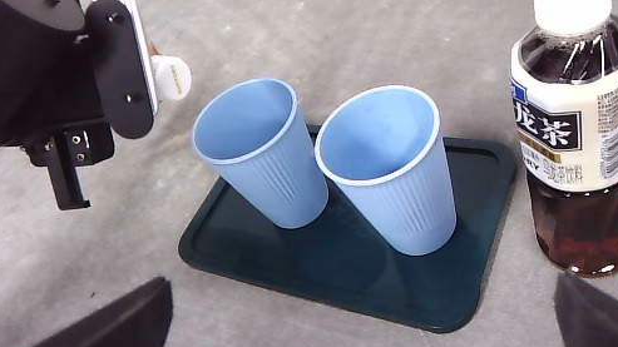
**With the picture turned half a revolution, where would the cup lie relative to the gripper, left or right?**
right

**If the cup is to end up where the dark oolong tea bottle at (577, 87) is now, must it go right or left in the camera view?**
right

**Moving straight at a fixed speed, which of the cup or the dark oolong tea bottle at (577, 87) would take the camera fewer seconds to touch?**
the dark oolong tea bottle

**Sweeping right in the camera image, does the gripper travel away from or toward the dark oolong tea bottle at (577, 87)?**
toward

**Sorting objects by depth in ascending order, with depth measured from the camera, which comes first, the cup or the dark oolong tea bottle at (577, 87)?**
the dark oolong tea bottle

